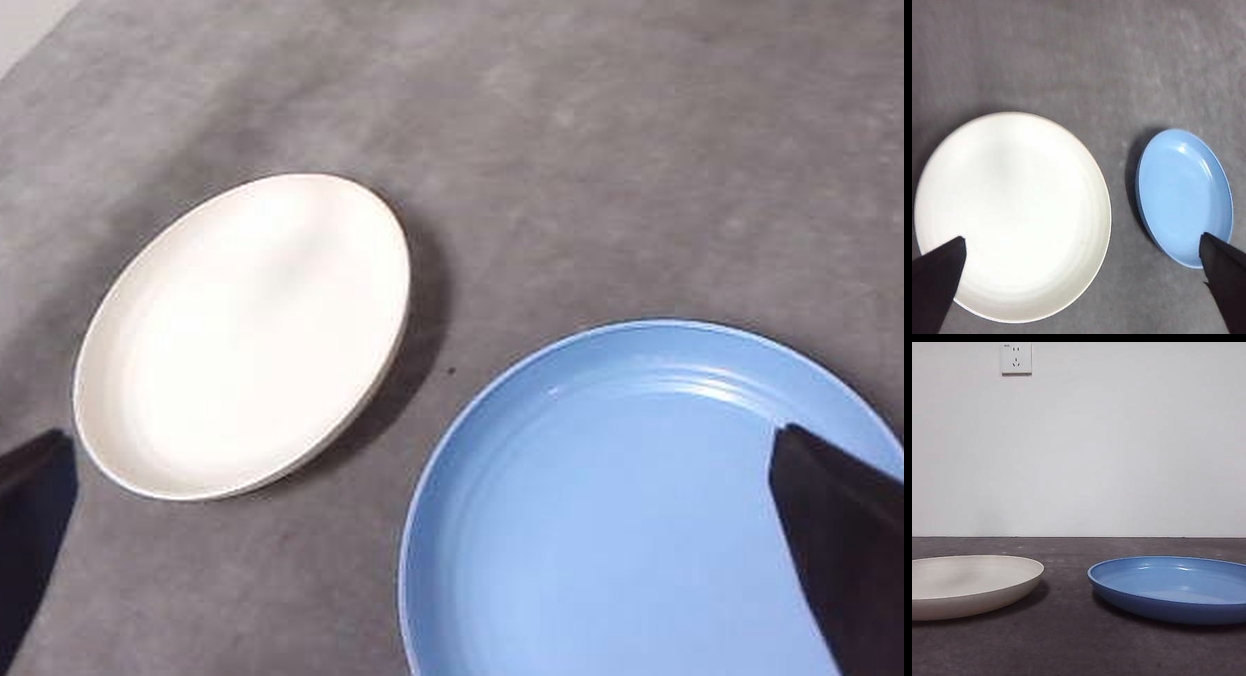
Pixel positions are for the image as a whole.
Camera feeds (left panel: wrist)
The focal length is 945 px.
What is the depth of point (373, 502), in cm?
43.8
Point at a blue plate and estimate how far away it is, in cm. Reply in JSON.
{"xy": [658, 538], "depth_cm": 37.5}
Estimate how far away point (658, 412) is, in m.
0.403
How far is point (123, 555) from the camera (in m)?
0.474
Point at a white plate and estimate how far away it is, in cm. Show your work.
Location: (250, 335)
Endpoints: (107, 477), (381, 201)
Size in pixels = sqrt((381 - 107)^2 + (477 - 201)^2) = 389 px
Physical size ≈ 19.6 cm
Distance = focal length * physical size / size in pixels = 945 * 19.6 / 389 = 47.6 cm
